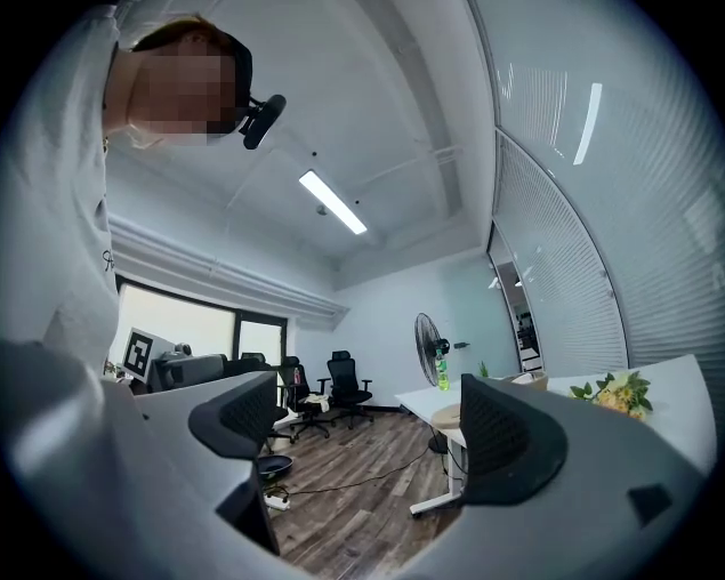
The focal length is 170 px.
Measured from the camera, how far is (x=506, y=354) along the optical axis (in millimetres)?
1935

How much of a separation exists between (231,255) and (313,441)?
8.815 ft

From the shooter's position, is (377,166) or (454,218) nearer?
(377,166)

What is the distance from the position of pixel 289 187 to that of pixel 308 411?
312.9cm

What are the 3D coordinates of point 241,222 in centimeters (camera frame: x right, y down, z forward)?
(-189.7, -106.9, 229.6)

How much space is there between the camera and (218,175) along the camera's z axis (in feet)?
5.61

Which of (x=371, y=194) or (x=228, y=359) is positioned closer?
(x=228, y=359)

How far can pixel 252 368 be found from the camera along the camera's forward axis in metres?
0.25

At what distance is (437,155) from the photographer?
76.53 inches

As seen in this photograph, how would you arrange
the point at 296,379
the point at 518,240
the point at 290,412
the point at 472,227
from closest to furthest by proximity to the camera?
the point at 518,240 → the point at 296,379 → the point at 290,412 → the point at 472,227

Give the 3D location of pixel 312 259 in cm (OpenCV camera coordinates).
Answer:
(-105.5, -63.7, 353.0)

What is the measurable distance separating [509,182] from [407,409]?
70.97 inches

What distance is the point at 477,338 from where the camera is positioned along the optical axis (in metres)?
2.20

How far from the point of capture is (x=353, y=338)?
131.09 inches

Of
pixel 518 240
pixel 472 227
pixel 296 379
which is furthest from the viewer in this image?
pixel 472 227

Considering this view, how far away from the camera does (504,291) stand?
84.89 inches

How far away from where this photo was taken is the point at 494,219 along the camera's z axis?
1.65 meters

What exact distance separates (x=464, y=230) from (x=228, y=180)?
12.668 feet

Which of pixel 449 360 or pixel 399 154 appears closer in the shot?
pixel 399 154

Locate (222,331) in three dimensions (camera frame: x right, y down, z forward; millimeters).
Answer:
(-1996, 589, 2031)

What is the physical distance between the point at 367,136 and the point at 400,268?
7.300 feet

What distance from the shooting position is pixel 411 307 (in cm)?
288.7

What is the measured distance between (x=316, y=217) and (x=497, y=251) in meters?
2.90
